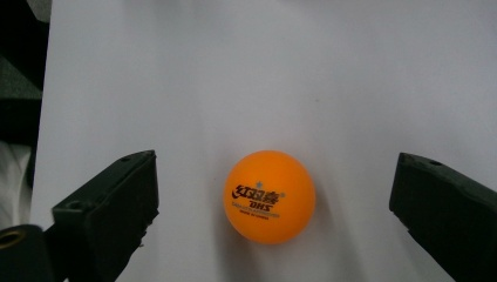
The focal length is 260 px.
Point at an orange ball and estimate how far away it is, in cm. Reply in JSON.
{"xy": [270, 194], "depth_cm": 9.6}
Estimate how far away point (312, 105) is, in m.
0.15
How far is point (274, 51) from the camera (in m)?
0.17
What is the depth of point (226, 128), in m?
0.15
